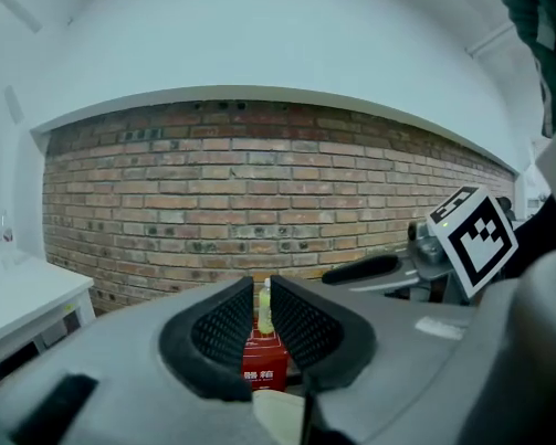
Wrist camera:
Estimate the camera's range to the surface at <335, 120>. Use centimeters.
The surface at <335, 120> sits about 64.7 centimeters away.
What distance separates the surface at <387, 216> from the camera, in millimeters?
748 millimeters from the camera.
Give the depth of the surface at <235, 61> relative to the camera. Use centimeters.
40.7 centimeters.
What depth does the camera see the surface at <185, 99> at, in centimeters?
Estimated at 46.5 centimeters.
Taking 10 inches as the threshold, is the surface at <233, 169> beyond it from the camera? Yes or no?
Yes.
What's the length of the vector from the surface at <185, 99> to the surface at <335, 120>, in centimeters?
About 64.2 centimeters.
